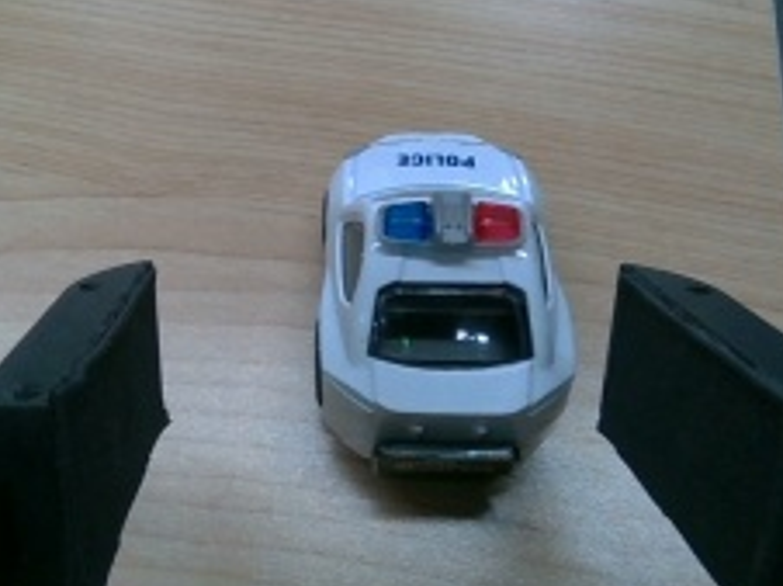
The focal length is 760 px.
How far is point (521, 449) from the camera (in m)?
0.12
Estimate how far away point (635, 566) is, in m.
0.12
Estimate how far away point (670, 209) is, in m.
0.16
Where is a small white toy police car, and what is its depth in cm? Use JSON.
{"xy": [445, 338], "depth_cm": 11.3}
